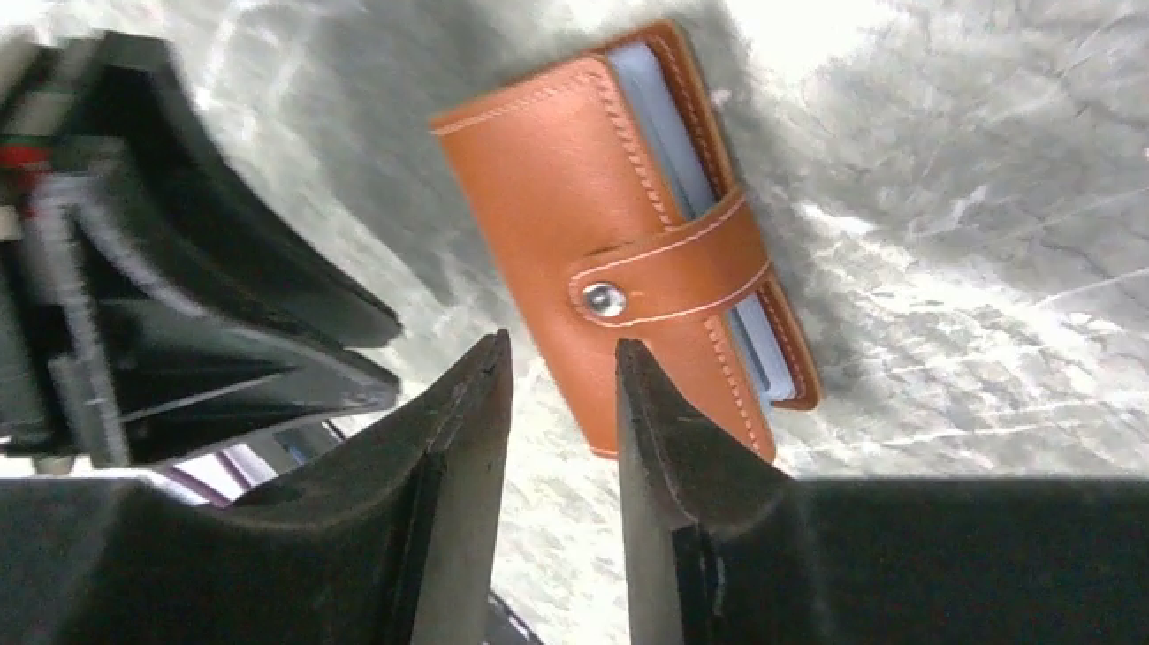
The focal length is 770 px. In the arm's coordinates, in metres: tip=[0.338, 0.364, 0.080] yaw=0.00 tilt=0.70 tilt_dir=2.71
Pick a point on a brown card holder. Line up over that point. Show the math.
Brown card holder: pixel (584, 225)
Going straight down, the gripper lands at: (653, 276)
Error right in the picture: about -0.020 m
Error up in the picture: about 0.005 m
Picture right, in the arm's axes = (cos(yaw), sin(yaw)) = (cos(0.00), sin(0.00)) = (1.000, 0.000)
Picture up, in the arm's axes = (-sin(yaw), cos(yaw)) = (0.000, 1.000)
Move = error right * picture right + error up * picture up = -0.020 * (1.000, 0.000) + 0.005 * (0.000, 1.000) = (-0.020, 0.005) m
Goal = tip + move = (0.338, 0.364) + (-0.020, 0.005) = (0.318, 0.369) m
Length of the move = sqrt((-0.020)^2 + 0.005^2) = 0.021 m
Lined up already (within 0.02 m)? 0.021 >= 0.02, so no
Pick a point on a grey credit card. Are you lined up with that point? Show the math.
Grey credit card: pixel (635, 66)
Going straight down, the gripper lands at: (653, 276)
Error right in the picture: about -0.017 m
Error up in the picture: about 0.040 m
Picture right, in the arm's axes = (cos(yaw), sin(yaw)) = (cos(0.00), sin(0.00)) = (1.000, 0.000)
Picture up, in the arm's axes = (-sin(yaw), cos(yaw)) = (0.000, 1.000)
Move = error right * picture right + error up * picture up = -0.017 * (1.000, 0.000) + 0.040 * (0.000, 1.000) = (-0.017, 0.040) m
Goal = tip + move = (0.338, 0.364) + (-0.017, 0.040) = (0.321, 0.404) m
Length of the move = sqrt((-0.017)^2 + 0.040^2) = 0.043 m
Lined up (within 0.02 m)? 0.043 >= 0.02, so no
